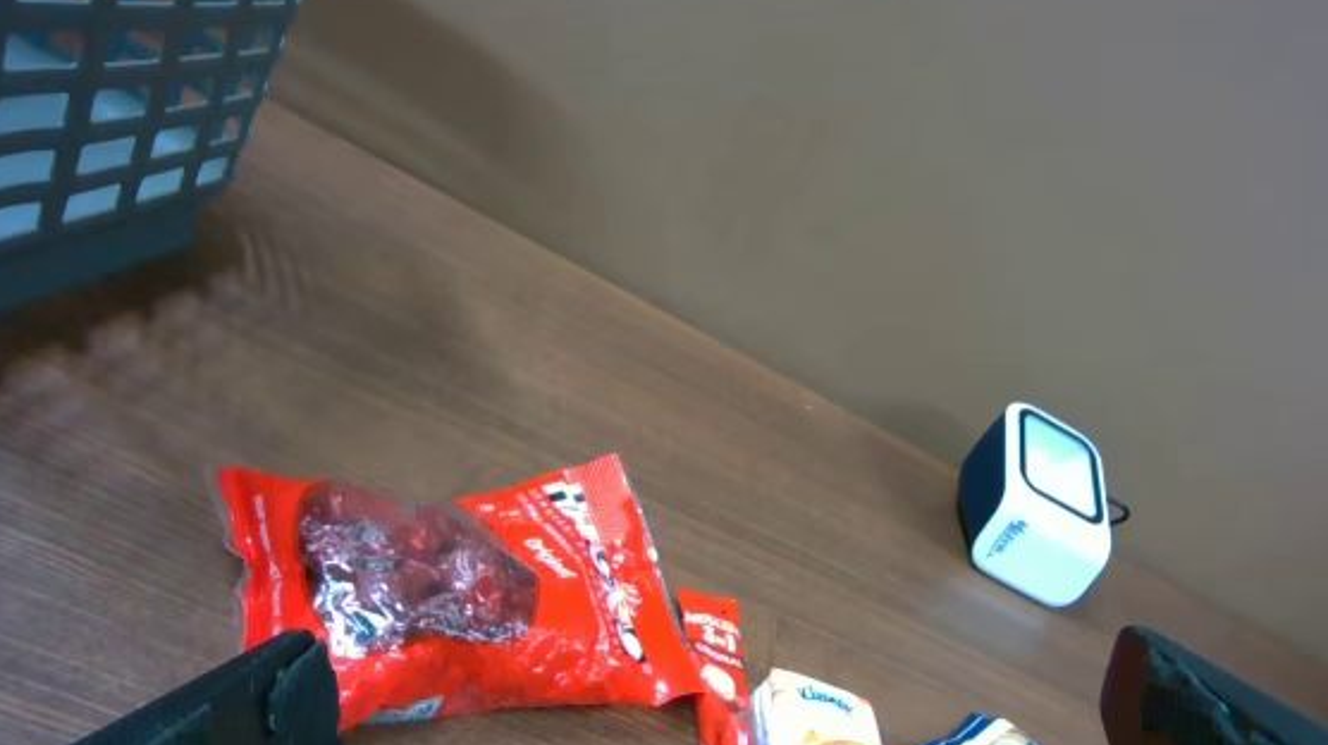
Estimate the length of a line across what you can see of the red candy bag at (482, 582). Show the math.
Physical size ≈ 15.7 cm
Endpoints: (242, 601), (659, 569)
Size in pixels = √((659 − 242)² + (601 − 569)²) = 418 px
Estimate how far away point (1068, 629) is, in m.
0.532
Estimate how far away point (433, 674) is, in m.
0.240
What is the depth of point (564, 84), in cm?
56.8
